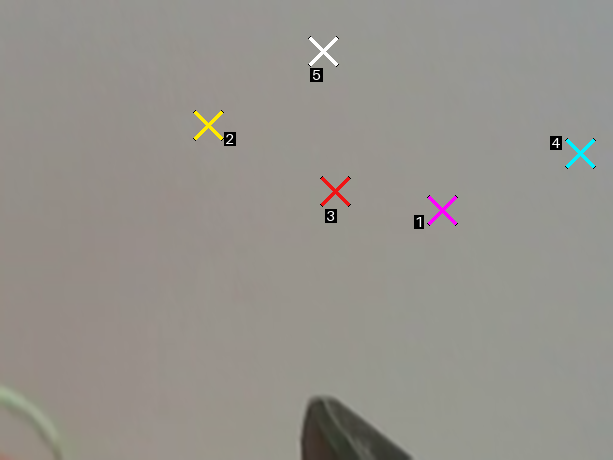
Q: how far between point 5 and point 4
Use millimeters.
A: 113 mm
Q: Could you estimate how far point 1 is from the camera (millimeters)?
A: 374 mm
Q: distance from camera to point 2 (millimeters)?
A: 333 mm
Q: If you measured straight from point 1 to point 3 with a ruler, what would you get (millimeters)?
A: 45 mm
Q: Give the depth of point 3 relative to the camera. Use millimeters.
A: 357 mm
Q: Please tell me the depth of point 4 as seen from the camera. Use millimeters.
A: 381 mm
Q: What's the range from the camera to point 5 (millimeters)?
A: 335 mm
